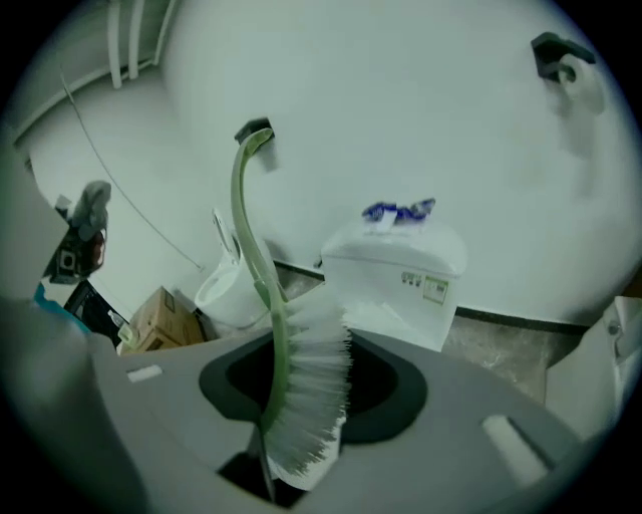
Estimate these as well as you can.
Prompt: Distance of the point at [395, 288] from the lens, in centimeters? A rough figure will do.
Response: 37 cm.

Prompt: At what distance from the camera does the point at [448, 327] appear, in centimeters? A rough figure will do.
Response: 30 cm.

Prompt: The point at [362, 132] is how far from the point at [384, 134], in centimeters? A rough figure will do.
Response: 7 cm.

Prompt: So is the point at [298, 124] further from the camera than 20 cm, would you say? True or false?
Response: True.

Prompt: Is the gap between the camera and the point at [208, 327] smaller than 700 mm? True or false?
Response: False.

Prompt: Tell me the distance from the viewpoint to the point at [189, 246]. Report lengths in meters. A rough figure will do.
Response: 1.25 m.

